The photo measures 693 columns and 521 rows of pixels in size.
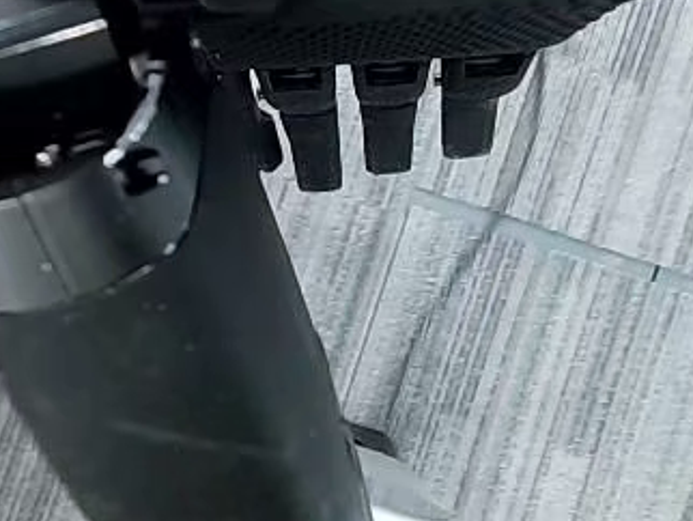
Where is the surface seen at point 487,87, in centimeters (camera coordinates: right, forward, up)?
(2.5, 11.9, 3.2)

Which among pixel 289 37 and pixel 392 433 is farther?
pixel 392 433

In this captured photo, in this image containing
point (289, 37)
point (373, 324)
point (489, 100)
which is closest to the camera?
point (289, 37)

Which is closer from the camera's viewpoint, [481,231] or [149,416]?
[149,416]

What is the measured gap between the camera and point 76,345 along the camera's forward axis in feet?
0.23

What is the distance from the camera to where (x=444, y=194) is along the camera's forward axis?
0.57 meters

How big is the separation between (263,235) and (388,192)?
0.49 m

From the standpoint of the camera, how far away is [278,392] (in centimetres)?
8.5

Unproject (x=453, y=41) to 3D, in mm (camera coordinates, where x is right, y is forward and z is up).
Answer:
(12, 76, 26)

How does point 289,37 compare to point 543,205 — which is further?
point 543,205

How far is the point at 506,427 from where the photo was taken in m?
0.58

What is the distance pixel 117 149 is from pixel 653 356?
597mm

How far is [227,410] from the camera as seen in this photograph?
81mm

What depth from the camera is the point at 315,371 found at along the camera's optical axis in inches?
3.69

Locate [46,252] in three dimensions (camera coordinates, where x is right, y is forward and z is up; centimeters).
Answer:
(-3.1, 6.5, 0.1)

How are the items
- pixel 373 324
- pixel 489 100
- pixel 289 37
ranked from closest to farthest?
pixel 289 37
pixel 489 100
pixel 373 324

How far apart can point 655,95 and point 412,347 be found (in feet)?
1.00

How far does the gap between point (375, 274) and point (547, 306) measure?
0.15 meters

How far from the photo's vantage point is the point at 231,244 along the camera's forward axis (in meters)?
0.08

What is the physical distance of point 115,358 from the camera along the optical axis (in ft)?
0.24

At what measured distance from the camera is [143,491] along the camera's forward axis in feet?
0.28

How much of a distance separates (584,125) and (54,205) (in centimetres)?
57.7

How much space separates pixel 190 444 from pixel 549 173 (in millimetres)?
541
